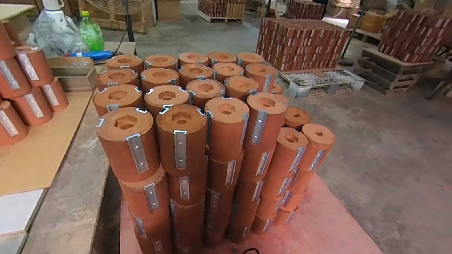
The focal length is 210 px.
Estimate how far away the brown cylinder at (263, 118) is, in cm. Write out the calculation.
Endpoints: (264, 92), (264, 152)
True size ≈ 12.3 cm
Size in pixels = 152 - 92 = 60 px
Distance = focal length × true size / size in pixels = 210 × 12.3 / 60 = 43.0 cm
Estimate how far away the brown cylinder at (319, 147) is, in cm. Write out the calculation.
Endpoints: (313, 123), (313, 171)
True size ≈ 12.6 cm
Size in pixels = 171 - 123 = 48 px
Distance = focal length × true size / size in pixels = 210 × 12.6 / 48 = 55.1 cm
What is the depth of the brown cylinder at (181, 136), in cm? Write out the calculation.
Endpoints: (181, 104), (181, 176)
True size ≈ 12.5 cm
Size in pixels = 176 - 104 = 72 px
Distance = focal length × true size / size in pixels = 210 × 12.5 / 72 = 36.5 cm
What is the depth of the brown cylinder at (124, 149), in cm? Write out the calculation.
Endpoints: (129, 106), (129, 182)
True size ≈ 12.5 cm
Size in pixels = 182 - 106 = 76 px
Distance = focal length × true size / size in pixels = 210 × 12.5 / 76 = 34.5 cm
